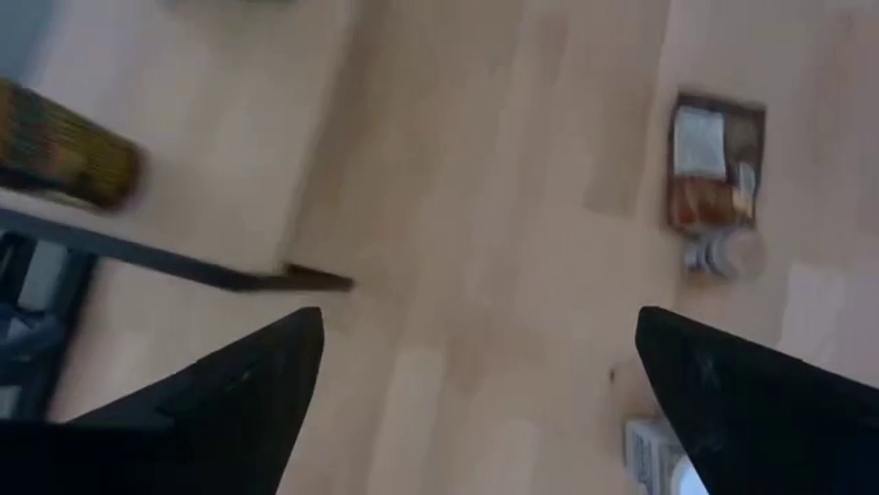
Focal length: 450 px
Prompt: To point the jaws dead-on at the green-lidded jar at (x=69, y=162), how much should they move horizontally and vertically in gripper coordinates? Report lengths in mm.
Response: 202 millimetres to the left / 22 millimetres up

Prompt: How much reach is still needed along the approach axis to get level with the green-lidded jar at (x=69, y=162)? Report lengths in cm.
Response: 12.9 centimetres

